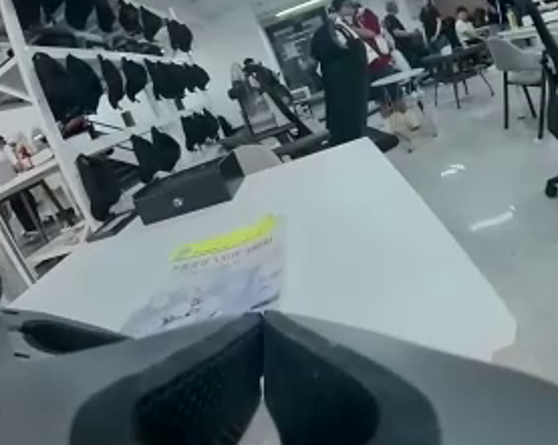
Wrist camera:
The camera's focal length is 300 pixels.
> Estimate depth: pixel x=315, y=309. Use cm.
27.8 cm
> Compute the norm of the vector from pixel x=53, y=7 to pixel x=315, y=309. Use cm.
147.6 cm
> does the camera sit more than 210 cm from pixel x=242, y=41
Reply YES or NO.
YES
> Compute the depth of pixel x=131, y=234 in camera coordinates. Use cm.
67.3 cm
